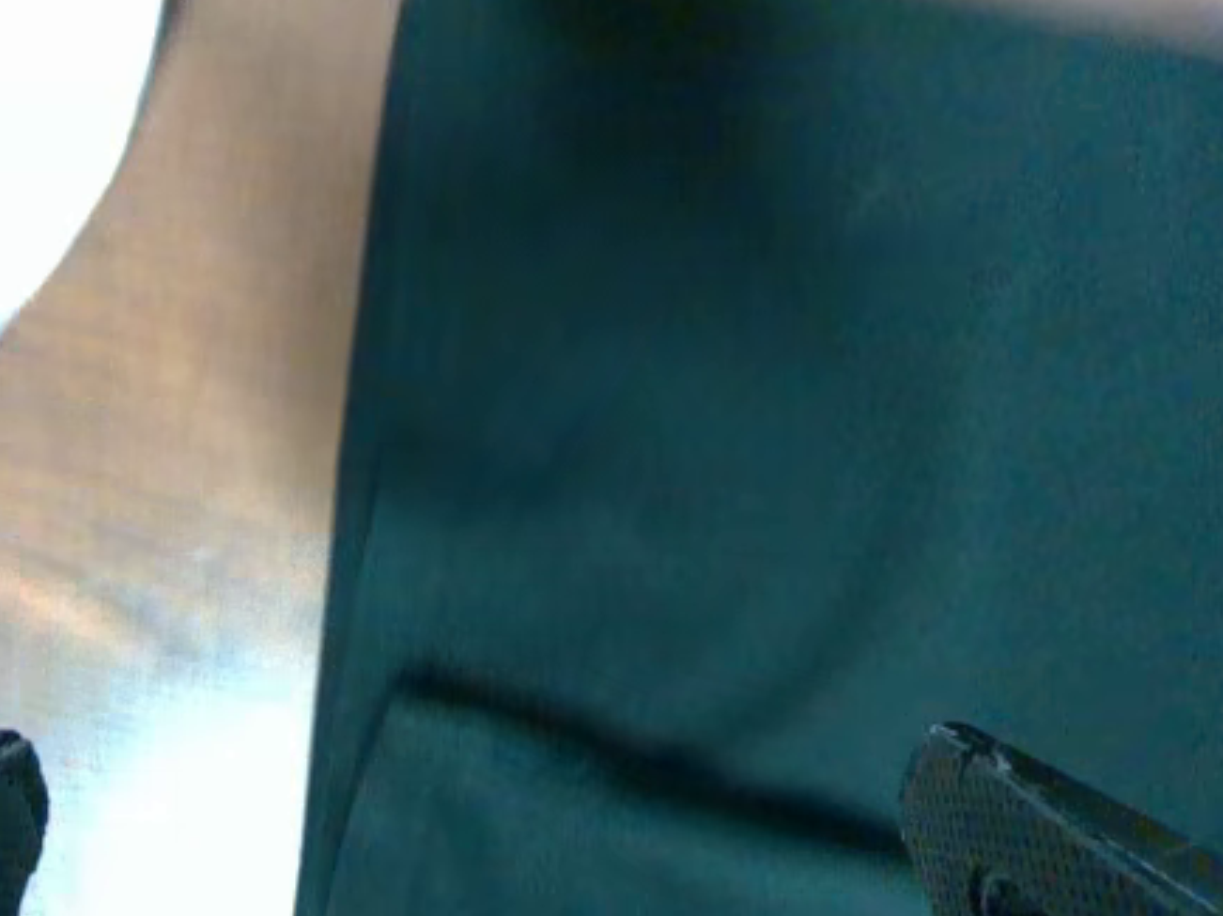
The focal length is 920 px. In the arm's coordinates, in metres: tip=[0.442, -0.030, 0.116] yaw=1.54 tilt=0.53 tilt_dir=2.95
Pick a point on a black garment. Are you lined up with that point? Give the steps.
Black garment: pixel (860, 410)
Going straight down, the gripper lands at: (425, 630)
Gap right in the picture ≈ 0.107 m
Gap up in the picture ≈ 0.054 m
Picture right, in the arm's axes = (cos(yaw), sin(yaw)) = (cos(1.54), sin(1.54)) = (0.031, 1.000)
Picture up, in the arm's axes = (-sin(yaw), cos(yaw)) = (-1.000, 0.031)
Move = gap right × picture right + gap up × picture up = 0.107 × (0.031, 1.000) + 0.054 × (-1.000, 0.031) = (-0.051, 0.109) m
New position = tip + move = (0.442, -0.030) + (-0.051, 0.109) = (0.391, 0.079) m
Distance to move = √((-0.051)² + 0.109²) = 0.120 m
Lined up (within 0.02 m)? 0.120 ≥ 0.02, so no
